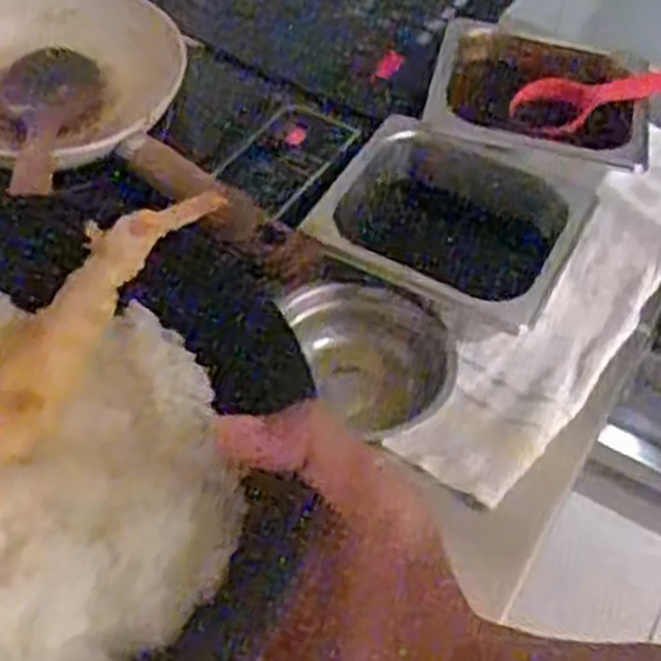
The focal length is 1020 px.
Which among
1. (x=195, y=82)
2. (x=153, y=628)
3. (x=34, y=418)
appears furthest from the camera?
(x=195, y=82)

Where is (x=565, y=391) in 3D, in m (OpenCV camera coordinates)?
(0.161, 0.041, 0.702)

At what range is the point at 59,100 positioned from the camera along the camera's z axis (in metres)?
0.759

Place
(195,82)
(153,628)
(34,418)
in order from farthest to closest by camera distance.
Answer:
(195,82) > (34,418) > (153,628)

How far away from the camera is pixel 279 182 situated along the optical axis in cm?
77.7

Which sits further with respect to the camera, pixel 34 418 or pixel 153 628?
pixel 34 418

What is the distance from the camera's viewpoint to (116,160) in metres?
0.698

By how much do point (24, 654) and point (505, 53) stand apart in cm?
68.5

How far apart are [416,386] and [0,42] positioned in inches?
16.40

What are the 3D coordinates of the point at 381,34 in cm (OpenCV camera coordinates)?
(4.7, -26.9, 90.7)

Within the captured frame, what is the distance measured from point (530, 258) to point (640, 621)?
40.63 inches

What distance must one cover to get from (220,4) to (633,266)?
0.478 m

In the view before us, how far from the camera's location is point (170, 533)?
322 mm

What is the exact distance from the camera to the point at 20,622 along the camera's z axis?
12.17 inches

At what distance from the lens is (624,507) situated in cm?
150.0

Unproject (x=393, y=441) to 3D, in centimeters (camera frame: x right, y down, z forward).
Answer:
(4.1, 7.2, 67.0)

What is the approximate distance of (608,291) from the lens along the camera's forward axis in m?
0.771

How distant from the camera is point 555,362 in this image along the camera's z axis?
2.338ft

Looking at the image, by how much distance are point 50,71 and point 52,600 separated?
0.539 meters

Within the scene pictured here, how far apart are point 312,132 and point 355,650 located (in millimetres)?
524

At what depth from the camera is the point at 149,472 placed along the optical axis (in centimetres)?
33.5
